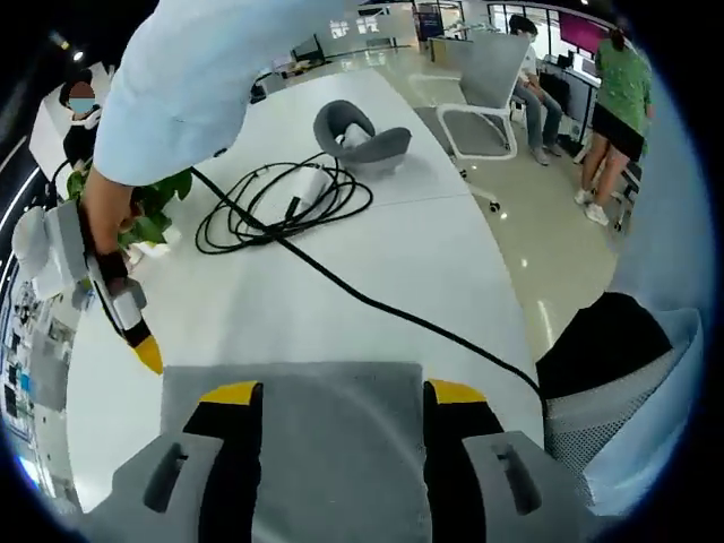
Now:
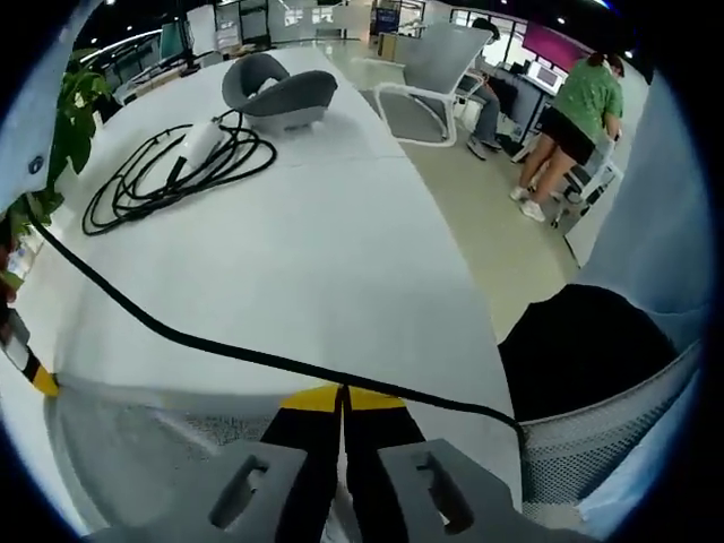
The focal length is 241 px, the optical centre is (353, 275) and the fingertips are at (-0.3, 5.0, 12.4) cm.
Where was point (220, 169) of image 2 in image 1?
[330, 208]
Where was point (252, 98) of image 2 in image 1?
[345, 145]
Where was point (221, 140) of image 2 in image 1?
[325, 183]
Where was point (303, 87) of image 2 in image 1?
[389, 141]
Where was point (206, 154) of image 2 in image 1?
[316, 195]
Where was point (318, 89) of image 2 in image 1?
[400, 142]
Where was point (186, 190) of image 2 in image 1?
[304, 224]
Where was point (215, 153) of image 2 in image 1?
[323, 194]
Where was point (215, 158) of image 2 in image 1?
[323, 198]
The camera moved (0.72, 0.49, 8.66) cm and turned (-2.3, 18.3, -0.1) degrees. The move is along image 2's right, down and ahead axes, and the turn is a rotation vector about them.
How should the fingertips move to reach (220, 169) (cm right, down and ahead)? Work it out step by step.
Match in image 1: (330, 208)
Lens distortion: too large to triangulate
Depth by eye ≈ 20.0 cm
Right of the camera ≈ -13.5 cm
Down from the camera ≈ -10.8 cm
From the fingertips = (right, down, depth) - fingertips = (-13.5, -10.8, 20.0) - (-0.3, 5.0, 12.4) = (-13.2, -15.8, 7.6) cm
Is that point where the fingertips would close? no
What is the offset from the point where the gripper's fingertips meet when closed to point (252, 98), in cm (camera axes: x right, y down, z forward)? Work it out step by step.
Match in image 1: (345, 145)
Lens distortion: too large to triangulate
Depth by eye ≈ 18.6 cm
Right of the camera ≈ -10.6 cm
Down from the camera ≈ -18.6 cm
From the fingertips = (right, down, depth) - fingertips = (-10.6, -18.6, 18.6) - (-0.3, 5.0, 12.4) = (-10.3, -23.6, 6.2) cm
Is that point where the fingertips would close? no
